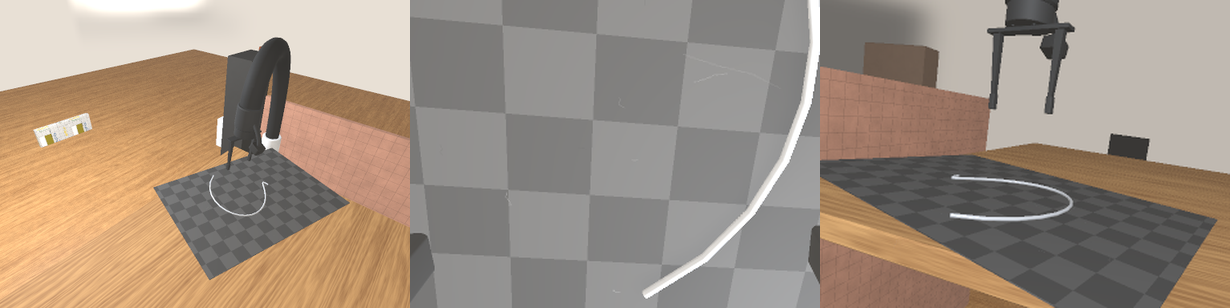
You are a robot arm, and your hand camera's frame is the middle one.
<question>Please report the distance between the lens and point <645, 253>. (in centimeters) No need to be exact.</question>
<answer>Depth: 27 cm.</answer>
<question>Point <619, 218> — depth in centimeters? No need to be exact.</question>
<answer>Looks like 26 cm.</answer>
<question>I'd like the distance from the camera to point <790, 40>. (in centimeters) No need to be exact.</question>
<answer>About 22 cm.</answer>
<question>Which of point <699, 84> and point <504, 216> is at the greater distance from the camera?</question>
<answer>My answer is point <504, 216>.</answer>
